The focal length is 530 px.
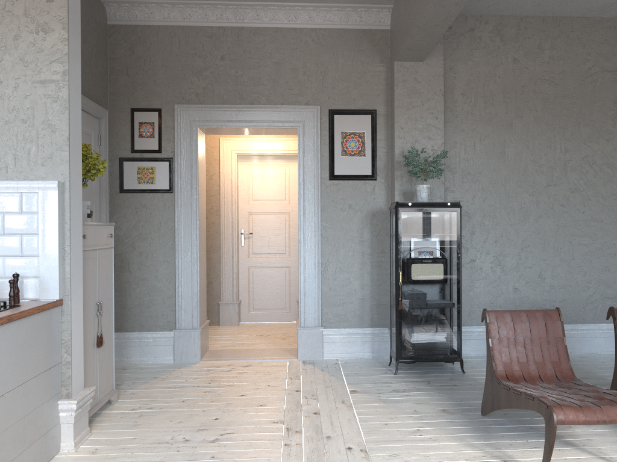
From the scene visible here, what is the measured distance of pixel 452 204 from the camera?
14.9ft

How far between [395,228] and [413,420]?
164 cm

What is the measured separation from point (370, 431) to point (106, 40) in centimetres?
411

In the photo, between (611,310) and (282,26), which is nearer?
(611,310)

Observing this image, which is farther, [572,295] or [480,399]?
[572,295]

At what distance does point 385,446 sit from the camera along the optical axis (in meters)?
3.03

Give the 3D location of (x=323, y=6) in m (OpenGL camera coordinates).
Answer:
(-0.08, 2.07, -4.92)

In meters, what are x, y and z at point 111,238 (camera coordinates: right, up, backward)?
(-1.56, -0.05, -3.80)

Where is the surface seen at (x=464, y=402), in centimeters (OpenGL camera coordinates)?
(95, -122, -380)

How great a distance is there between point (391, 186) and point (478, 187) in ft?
2.80

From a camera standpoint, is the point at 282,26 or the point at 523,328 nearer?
the point at 523,328

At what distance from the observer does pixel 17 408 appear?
2.53m

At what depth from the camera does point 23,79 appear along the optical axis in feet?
9.79

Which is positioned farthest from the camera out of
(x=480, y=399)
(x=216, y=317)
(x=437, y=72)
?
(x=216, y=317)

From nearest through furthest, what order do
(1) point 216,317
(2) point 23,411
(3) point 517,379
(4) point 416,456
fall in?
(2) point 23,411 → (4) point 416,456 → (3) point 517,379 → (1) point 216,317

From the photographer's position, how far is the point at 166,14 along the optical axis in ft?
16.2

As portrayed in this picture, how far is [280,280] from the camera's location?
7.02 m

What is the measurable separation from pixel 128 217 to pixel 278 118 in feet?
5.49

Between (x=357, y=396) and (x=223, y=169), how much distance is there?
3.83m

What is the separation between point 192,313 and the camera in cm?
498

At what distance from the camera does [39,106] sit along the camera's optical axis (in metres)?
2.99

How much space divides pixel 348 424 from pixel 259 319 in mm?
3780

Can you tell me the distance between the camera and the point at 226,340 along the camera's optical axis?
19.5 ft
